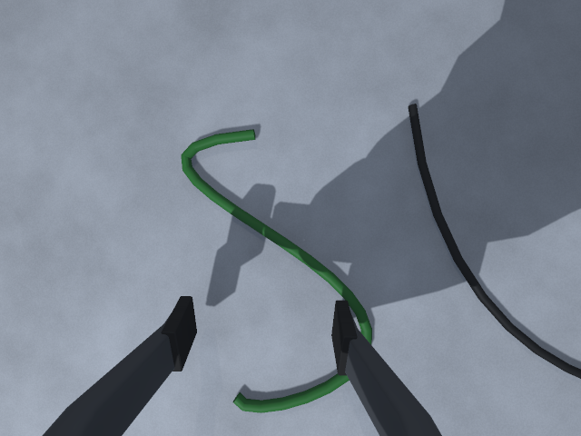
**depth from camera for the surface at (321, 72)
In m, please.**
0.160 m

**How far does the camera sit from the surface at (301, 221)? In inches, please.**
6.2 in

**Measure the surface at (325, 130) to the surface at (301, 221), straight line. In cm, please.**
5.2 cm

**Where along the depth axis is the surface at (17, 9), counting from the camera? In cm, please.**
17.3 cm

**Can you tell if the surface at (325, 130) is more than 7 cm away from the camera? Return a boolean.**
True

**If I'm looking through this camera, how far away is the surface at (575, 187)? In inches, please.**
5.9 in

